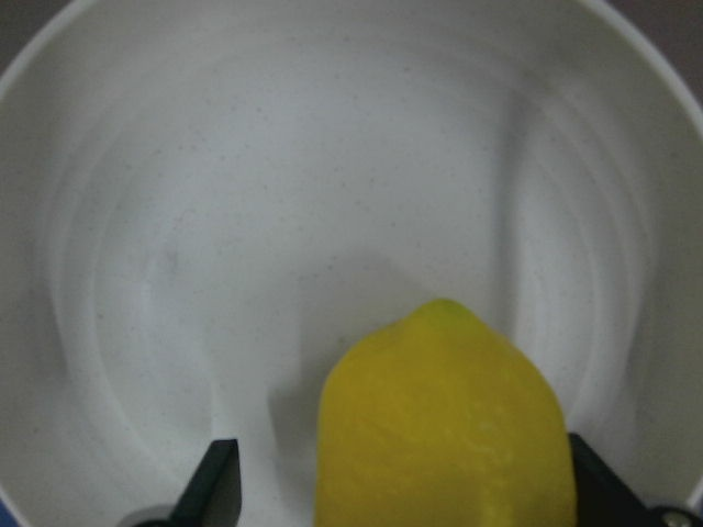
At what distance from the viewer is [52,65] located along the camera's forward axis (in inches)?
4.45

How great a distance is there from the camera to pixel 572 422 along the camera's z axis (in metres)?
0.151

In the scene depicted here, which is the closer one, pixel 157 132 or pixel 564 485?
pixel 564 485

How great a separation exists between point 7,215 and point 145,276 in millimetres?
37

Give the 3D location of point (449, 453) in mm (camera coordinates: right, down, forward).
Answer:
(18, 35, 95)

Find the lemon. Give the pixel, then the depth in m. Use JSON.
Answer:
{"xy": [444, 429], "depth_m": 0.096}

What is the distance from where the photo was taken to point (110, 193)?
0.138 meters

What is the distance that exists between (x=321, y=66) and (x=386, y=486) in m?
0.099

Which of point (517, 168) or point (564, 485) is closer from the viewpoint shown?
point (564, 485)

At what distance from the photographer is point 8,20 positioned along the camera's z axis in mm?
133

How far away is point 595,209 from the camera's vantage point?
0.438 feet

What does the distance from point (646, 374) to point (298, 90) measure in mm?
121

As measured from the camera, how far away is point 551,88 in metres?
0.123

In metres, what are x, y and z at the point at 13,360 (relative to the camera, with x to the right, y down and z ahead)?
(-0.093, 0.027, 0.140)

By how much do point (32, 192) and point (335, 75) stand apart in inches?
3.26

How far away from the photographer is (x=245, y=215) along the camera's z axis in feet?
0.462

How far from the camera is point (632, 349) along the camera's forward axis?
0.464 ft

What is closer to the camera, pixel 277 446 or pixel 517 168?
pixel 517 168
